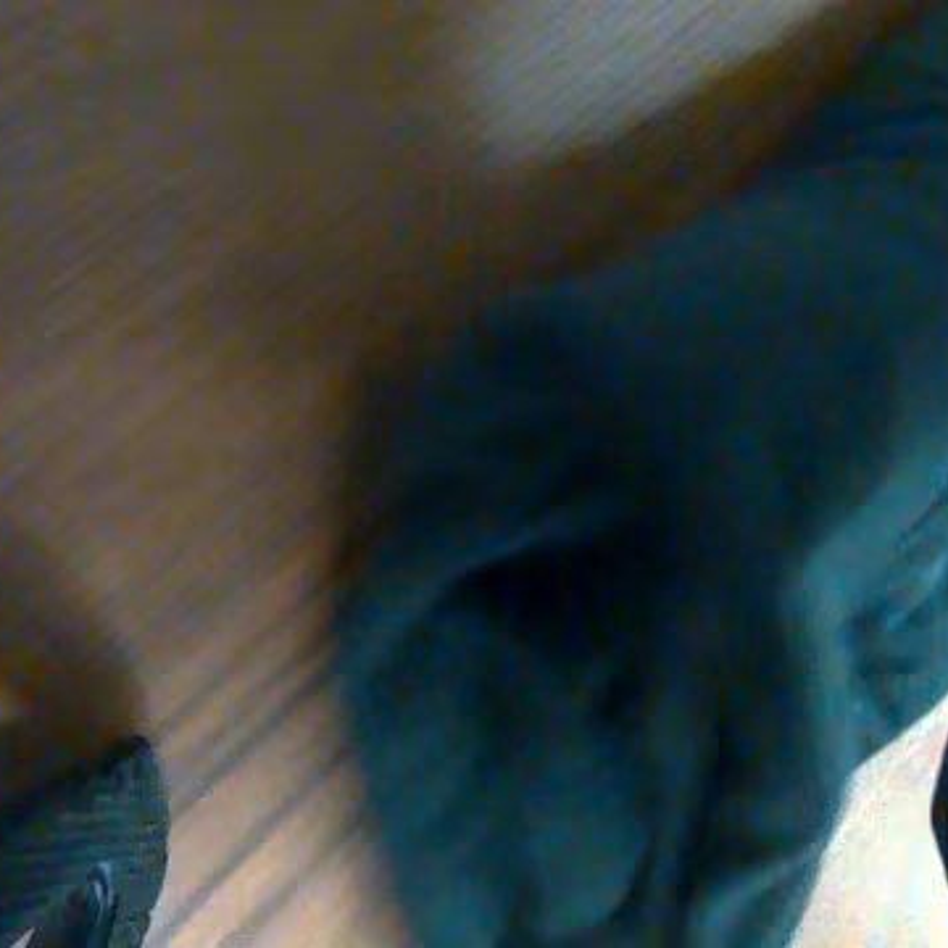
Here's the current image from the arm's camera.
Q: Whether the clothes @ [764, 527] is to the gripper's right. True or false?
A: true
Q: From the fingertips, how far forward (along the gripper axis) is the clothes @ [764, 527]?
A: 34 millimetres
